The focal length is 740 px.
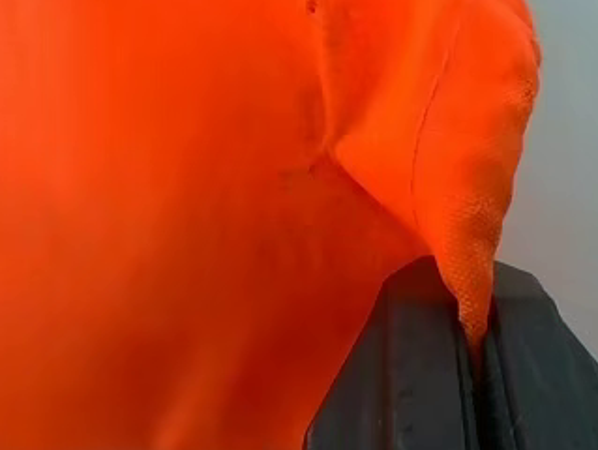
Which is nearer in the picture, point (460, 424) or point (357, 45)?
point (460, 424)

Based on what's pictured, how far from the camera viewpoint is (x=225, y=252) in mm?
97

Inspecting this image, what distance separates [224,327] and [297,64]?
0.118ft

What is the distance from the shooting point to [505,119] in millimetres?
84

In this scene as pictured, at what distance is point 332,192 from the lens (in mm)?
97

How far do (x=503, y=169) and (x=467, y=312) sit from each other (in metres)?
0.018

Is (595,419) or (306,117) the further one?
(306,117)

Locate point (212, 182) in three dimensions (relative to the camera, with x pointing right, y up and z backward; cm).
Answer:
(-1.1, 0.5, -9.8)

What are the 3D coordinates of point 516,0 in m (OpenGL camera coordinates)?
(0.028, 0.029, -0.094)

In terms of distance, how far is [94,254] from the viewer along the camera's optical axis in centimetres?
9.8

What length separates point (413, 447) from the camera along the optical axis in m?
0.061

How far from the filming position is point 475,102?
8.5 centimetres

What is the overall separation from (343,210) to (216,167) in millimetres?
17

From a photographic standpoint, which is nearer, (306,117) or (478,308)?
(478,308)

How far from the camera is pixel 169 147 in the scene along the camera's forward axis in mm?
99

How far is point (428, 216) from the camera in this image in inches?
3.16

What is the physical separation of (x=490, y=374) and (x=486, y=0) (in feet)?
0.155

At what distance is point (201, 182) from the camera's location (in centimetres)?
9.8

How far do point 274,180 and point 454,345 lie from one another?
0.037 meters

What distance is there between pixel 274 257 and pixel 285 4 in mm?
34

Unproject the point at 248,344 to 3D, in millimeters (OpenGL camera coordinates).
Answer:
(-6, -15, -97)
